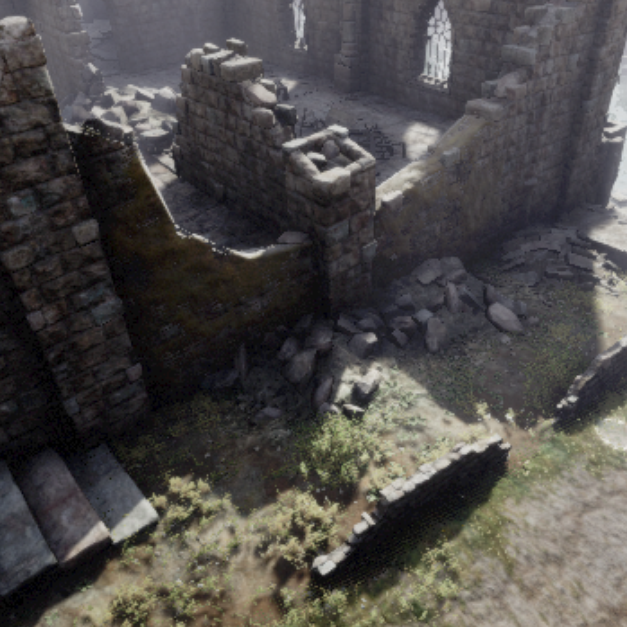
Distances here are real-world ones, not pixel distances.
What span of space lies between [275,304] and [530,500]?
6.02m

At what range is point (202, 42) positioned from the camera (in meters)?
28.7

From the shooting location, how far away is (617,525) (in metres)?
9.00

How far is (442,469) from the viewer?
902 centimetres

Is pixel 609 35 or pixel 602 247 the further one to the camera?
pixel 602 247

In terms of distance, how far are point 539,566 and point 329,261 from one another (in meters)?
6.67

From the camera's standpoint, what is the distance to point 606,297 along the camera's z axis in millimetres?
15157

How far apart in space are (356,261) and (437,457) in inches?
181

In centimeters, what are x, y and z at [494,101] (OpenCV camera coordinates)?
(467, -545, 1429)

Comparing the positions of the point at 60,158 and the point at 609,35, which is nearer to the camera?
the point at 60,158

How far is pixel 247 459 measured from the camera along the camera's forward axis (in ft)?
34.3

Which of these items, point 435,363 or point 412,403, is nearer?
point 412,403

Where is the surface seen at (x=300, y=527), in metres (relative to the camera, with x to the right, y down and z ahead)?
(-0.17, 3.37, 9.33)

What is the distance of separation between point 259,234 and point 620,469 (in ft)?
30.4

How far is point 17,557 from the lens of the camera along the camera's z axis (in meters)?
8.44

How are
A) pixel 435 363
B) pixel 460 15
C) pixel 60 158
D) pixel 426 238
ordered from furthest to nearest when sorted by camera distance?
pixel 460 15
pixel 426 238
pixel 435 363
pixel 60 158

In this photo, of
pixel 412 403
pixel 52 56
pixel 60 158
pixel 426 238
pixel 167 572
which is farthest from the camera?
pixel 52 56

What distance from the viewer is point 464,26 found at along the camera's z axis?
1817 centimetres

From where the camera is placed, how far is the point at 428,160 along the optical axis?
45.2 ft

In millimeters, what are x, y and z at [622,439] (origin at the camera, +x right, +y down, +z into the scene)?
(5706, 2292, 10488)

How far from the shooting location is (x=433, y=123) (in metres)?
20.0

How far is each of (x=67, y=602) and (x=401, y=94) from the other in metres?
19.5

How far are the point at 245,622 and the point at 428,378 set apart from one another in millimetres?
5943
